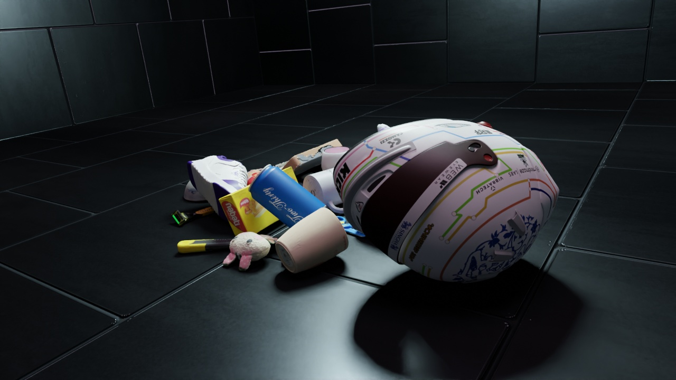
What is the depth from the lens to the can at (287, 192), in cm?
94.8
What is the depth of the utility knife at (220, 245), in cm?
93.3
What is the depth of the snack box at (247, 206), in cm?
102.2
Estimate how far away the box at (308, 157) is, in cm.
140.9
